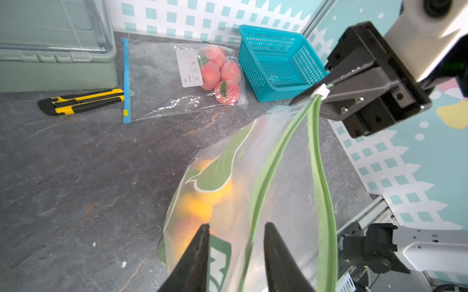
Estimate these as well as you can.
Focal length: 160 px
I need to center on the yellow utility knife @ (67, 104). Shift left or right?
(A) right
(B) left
B
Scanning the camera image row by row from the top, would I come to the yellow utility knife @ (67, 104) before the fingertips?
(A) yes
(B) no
A
